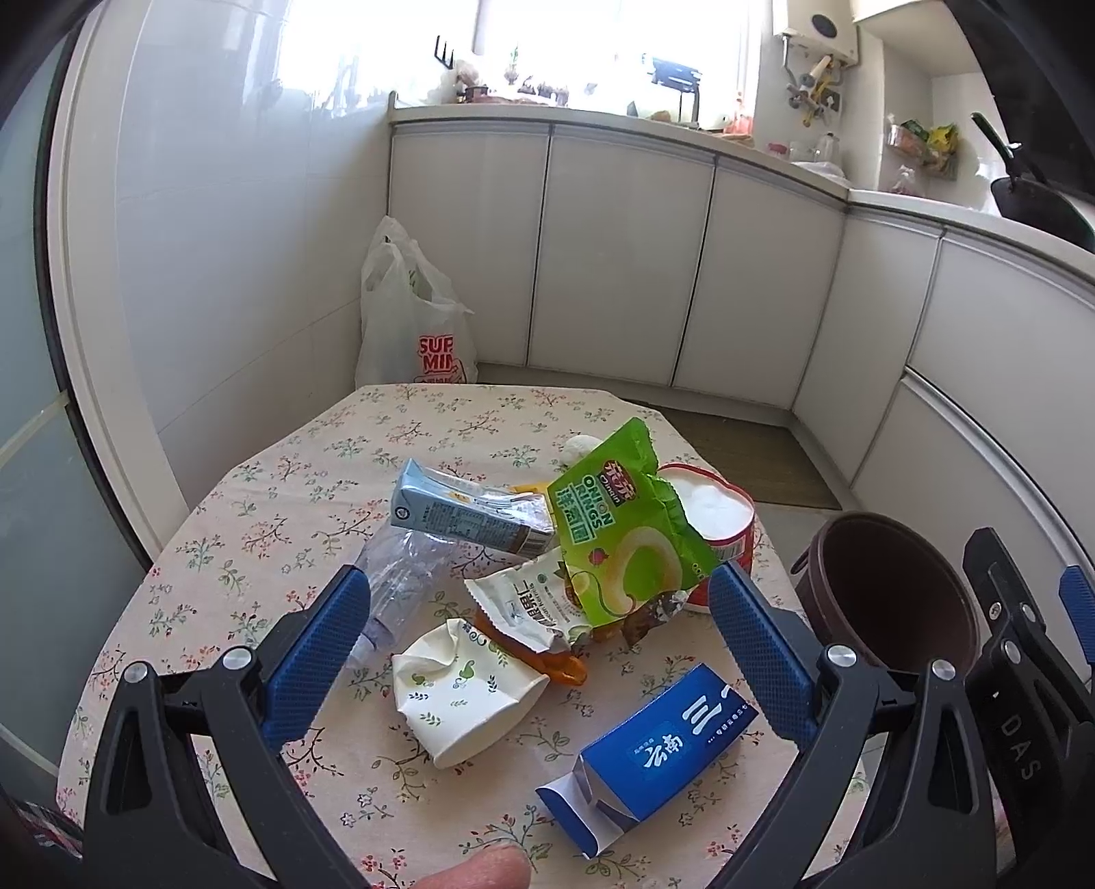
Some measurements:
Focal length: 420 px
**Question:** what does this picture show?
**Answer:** a gripper with blue-padded jaws is reaching over a table covered in used packaging in a kitchen.

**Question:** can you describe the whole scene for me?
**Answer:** a table with a flowery cloth holds a pile of empty packaging, including a green onion rings bag, cartons, a crumpled paper cup and a clear plastic bottle. a dark bin stands to the right of the table, and a white plastic bag sits on the floor against the cabinets. behind it all are pale kitchen cabinets and a bright window.

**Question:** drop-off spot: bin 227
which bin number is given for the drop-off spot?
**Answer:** bin 227

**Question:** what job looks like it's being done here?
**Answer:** probably clearing up trash

